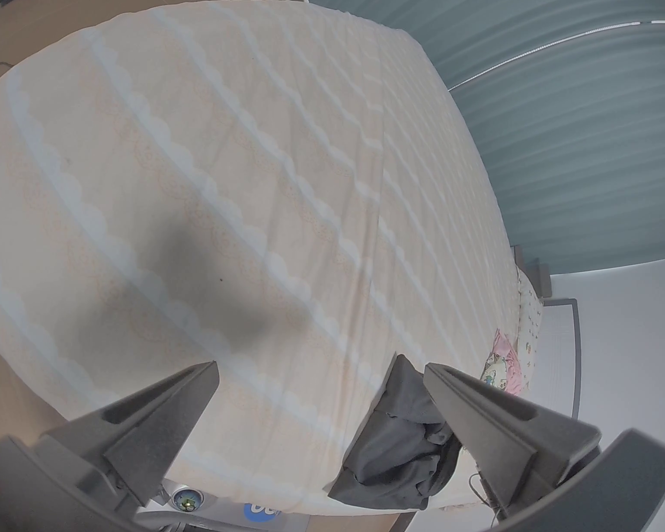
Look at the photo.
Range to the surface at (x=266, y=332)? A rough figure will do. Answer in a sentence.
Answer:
From where the picture was taken, the surface at (x=266, y=332) is about 0.16 metres away.
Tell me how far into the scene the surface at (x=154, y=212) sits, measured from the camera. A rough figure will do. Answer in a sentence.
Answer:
The distance between the lens and the surface at (x=154, y=212) is 0.12 metres.
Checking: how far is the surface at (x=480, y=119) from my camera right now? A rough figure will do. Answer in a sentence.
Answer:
From where the picture was taken, the surface at (x=480, y=119) is about 1.07 metres away.
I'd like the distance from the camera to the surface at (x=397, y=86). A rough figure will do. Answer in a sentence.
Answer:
The camera is separated from the surface at (x=397, y=86) by 0.40 metres.
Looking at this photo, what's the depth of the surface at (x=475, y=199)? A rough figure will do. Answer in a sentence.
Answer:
The estimated depth of the surface at (x=475, y=199) from the camera is 0.67 metres.
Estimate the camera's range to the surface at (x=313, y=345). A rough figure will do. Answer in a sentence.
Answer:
From the look of it, the surface at (x=313, y=345) is 0.19 metres from the camera.
